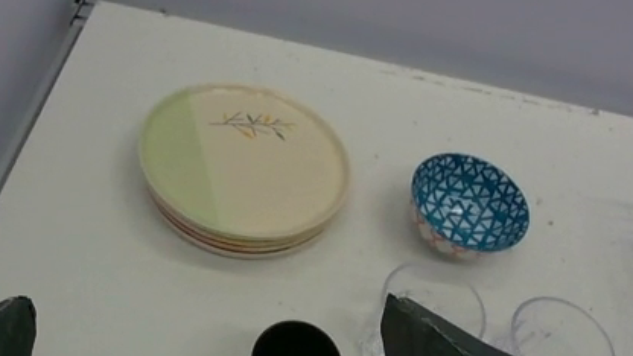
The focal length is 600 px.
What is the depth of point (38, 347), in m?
0.498
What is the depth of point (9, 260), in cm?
54.0
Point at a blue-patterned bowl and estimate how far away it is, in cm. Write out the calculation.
Position in the image: (472, 215)
Opposite edges: (413, 206), (527, 206)
Size in pixels = 527 - 413 = 114 px
Actual size ≈ 10.9 cm
Distance = focal length × actual size / size in pixels = 600 × 10.9 / 114 = 57.4 cm
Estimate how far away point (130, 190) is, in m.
0.599
